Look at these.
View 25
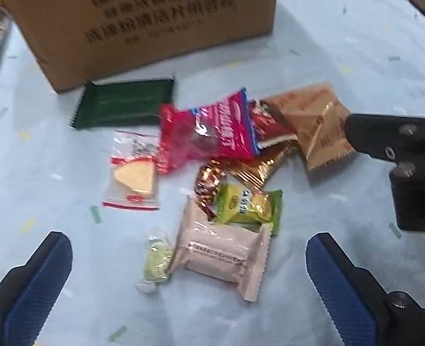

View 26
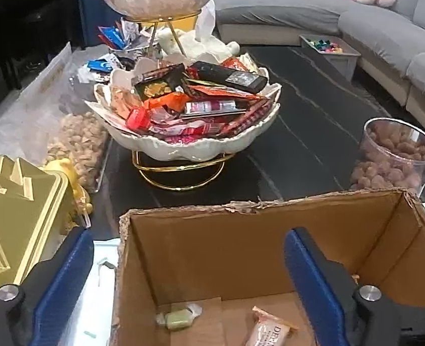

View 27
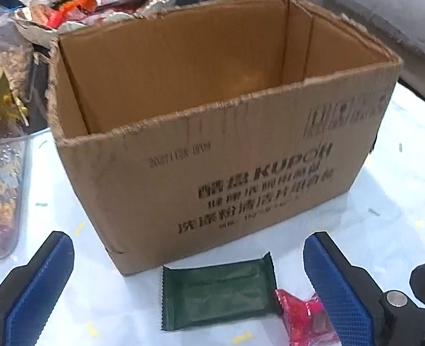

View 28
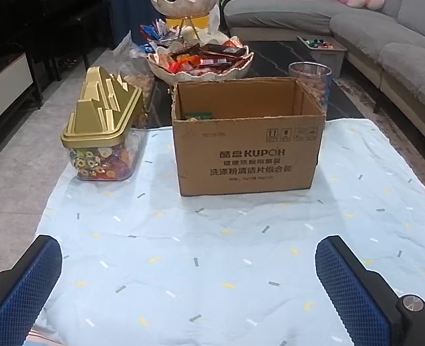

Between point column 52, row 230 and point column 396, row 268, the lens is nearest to point column 396, row 268.
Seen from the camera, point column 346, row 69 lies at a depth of 193.6 centimeters.
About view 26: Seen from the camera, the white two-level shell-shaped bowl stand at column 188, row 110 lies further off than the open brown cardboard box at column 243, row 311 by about 9.7 centimeters.
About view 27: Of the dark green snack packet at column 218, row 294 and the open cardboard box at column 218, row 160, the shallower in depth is the open cardboard box.
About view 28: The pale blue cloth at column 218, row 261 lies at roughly 43.1 centimeters from the camera.
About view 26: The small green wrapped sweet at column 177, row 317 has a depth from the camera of 28.2 centimeters.
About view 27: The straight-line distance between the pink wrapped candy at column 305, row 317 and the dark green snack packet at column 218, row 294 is 7.0 centimeters.
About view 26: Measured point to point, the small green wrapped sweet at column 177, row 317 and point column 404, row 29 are 164.9 centimeters apart.
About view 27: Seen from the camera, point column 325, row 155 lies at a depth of 21.9 centimeters.
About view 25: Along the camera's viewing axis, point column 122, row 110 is 25.2 centimeters out.
